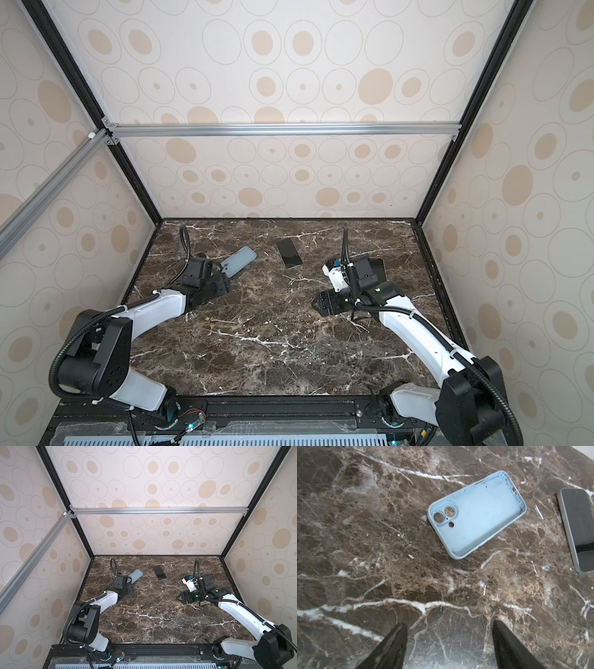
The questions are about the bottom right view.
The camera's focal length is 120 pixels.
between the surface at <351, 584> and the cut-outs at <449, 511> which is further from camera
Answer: the cut-outs at <449, 511>
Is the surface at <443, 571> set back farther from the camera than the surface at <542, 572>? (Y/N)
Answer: N
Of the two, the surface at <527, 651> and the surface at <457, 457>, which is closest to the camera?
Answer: the surface at <527, 651>
